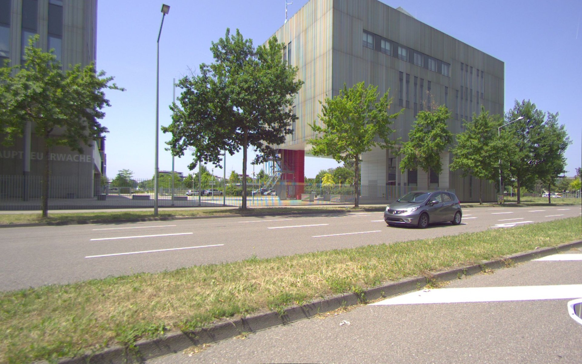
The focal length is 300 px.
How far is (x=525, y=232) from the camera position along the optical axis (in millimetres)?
8419

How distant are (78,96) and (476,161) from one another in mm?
37033

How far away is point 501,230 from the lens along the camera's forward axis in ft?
28.5

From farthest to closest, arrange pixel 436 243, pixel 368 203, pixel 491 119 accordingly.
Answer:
pixel 491 119
pixel 368 203
pixel 436 243

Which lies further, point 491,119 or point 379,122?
point 491,119

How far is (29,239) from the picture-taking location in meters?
8.33

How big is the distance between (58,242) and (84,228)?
346 cm

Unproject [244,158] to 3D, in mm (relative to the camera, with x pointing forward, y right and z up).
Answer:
(19412, -3175, 1631)

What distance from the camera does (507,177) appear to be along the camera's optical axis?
137 feet

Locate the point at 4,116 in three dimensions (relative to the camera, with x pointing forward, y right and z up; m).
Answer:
(12.61, -12.20, 2.73)

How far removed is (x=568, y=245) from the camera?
299 inches

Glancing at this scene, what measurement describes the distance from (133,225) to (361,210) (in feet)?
46.4

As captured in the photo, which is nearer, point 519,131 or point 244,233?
point 244,233

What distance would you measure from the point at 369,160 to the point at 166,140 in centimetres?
4409

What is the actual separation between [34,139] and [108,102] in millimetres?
26583

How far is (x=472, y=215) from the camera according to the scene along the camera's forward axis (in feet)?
54.4

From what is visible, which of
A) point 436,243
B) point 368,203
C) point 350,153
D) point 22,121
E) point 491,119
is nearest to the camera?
point 436,243

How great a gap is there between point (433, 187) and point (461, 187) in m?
7.37

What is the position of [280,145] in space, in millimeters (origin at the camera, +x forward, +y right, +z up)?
(42007, -1799, 5223)

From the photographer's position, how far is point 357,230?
406 inches

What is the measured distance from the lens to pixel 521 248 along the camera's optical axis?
21.3 feet

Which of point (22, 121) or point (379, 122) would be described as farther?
point (379, 122)

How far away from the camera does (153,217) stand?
603 inches
